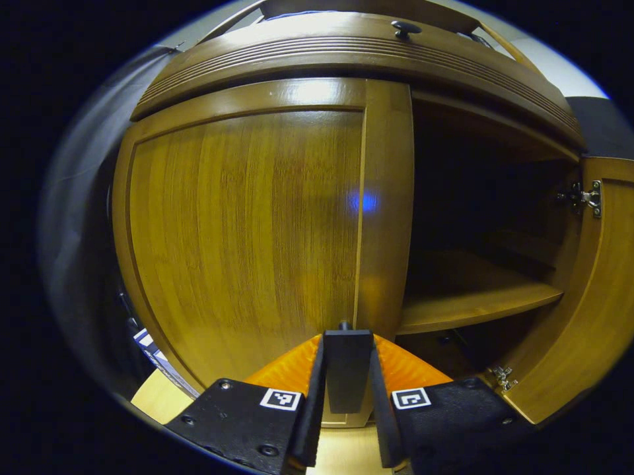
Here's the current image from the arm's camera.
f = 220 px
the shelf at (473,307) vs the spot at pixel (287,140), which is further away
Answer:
the shelf at (473,307)
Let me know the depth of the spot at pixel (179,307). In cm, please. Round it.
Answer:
15 centimetres
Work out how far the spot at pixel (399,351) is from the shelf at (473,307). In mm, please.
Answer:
113 millimetres
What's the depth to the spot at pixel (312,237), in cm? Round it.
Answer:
13 centimetres
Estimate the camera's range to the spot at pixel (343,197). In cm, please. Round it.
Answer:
12 centimetres
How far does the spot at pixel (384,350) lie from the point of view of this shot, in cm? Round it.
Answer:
11 centimetres
